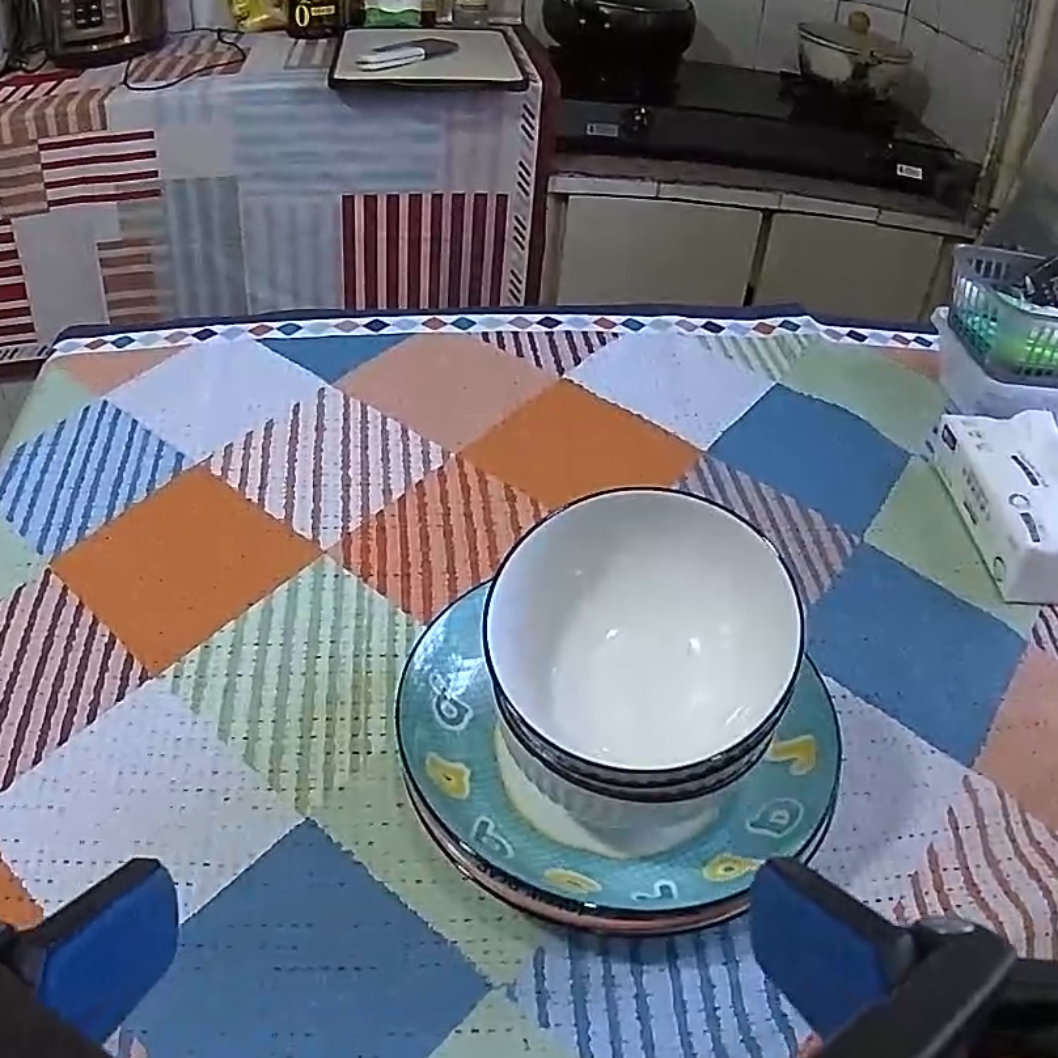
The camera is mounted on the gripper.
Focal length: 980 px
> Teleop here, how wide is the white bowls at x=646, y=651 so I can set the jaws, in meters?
about 0.118 m
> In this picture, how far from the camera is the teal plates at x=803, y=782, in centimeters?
about 40.7 cm
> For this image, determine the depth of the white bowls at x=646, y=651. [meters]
about 0.374 m
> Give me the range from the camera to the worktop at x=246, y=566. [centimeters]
about 54.9 cm
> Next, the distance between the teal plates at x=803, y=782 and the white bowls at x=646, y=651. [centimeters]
about 10.3 cm
